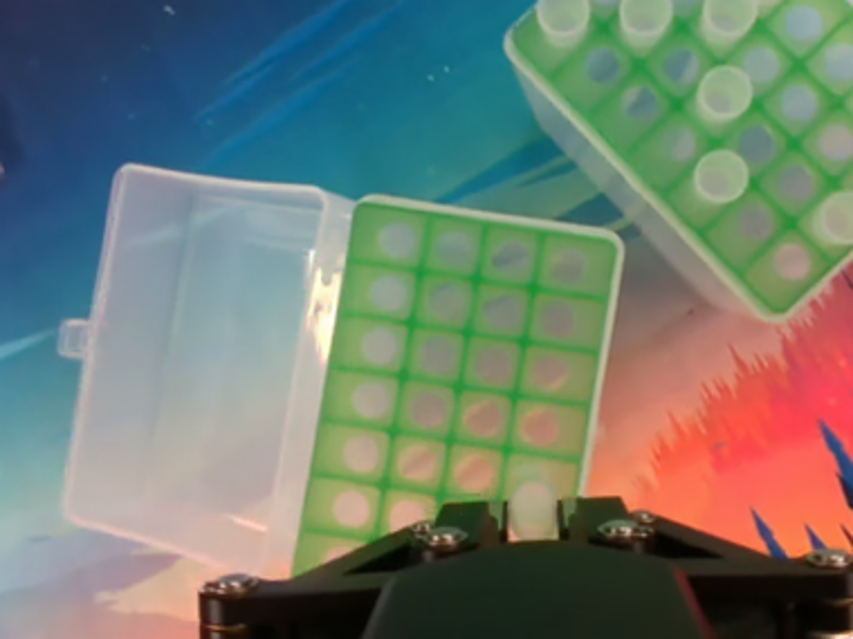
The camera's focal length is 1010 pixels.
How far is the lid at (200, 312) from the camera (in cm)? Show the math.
Physical size ≈ 16.3 cm
Edges: (160, 545), (223, 181)
Apparent size = sqrt((223 - 160)^2 + (545 - 181)^2) = 369 px
Depth = focal length * physical size / apparent size = 1010 * 16.3 / 369 = 44.6 cm
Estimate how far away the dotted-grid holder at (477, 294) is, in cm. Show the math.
Physical size ≈ 8.3 cm
Edges: (327, 379), (593, 424)
Apparent size = sqrt((593 - 327)^2 + (424 - 379)^2) = 270 px
Depth = focal length * physical size / apparent size = 1010 * 8.3 / 270 = 31.0 cm
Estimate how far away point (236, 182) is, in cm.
45.0
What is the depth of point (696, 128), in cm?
31.2
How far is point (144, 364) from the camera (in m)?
0.45
